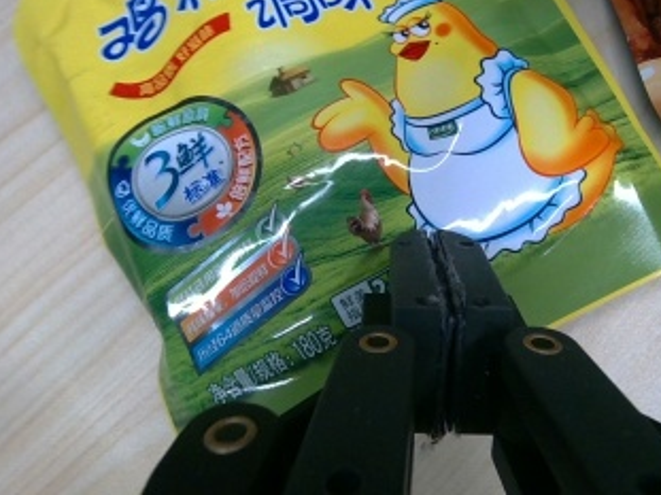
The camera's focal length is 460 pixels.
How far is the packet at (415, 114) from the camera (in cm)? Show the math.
Physical span ~ 14.0 cm
Endpoints: (98, 217), (596, 57)
Apparent span = sqrt((596 - 98)**2 + (217 - 57)**2) = 523 px
Depth = focal length * physical span / apparent span = 460 * 14.0 / 523 = 12.3 cm
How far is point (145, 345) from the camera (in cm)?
13.0
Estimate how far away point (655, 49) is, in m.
0.130
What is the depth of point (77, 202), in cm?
14.3
